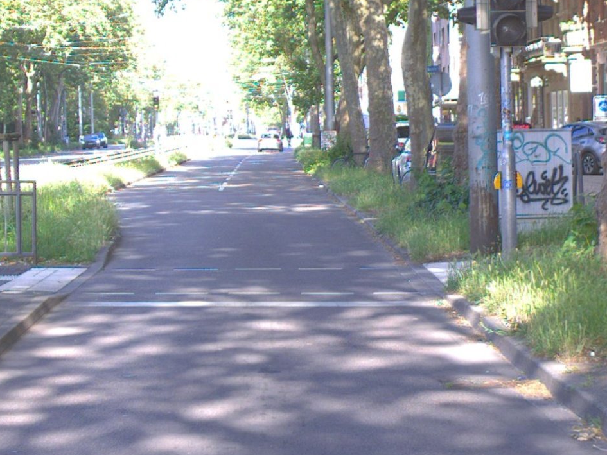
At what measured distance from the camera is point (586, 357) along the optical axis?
45.3 feet

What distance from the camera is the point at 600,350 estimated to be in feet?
45.3

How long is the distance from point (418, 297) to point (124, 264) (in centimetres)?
572

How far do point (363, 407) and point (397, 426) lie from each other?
2.74 feet

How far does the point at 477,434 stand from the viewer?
1170 centimetres

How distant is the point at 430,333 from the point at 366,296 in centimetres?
400

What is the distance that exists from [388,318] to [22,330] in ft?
12.0

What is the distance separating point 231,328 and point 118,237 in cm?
981

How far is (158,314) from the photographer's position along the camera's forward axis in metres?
19.4

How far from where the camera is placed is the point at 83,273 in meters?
24.6

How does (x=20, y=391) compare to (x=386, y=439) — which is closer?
(x=386, y=439)

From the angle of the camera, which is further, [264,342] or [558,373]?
[264,342]

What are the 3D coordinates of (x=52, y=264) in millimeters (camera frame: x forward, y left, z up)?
(25258, 2883, -424)

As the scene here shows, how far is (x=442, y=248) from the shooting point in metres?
25.4

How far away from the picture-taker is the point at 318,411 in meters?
12.7

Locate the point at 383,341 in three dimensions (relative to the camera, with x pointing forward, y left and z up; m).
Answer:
(16.77, -0.61, -0.86)

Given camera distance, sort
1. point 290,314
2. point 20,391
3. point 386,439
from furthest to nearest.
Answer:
1. point 290,314
2. point 20,391
3. point 386,439

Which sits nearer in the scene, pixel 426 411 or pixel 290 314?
pixel 426 411

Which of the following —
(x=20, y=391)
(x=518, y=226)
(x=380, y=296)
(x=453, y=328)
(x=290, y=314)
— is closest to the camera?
(x=20, y=391)

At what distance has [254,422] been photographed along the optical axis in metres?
12.2

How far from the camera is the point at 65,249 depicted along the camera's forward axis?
84.9 ft

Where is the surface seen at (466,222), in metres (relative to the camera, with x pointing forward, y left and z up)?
(30.10, -2.22, 0.07)

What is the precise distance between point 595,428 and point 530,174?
11172 mm
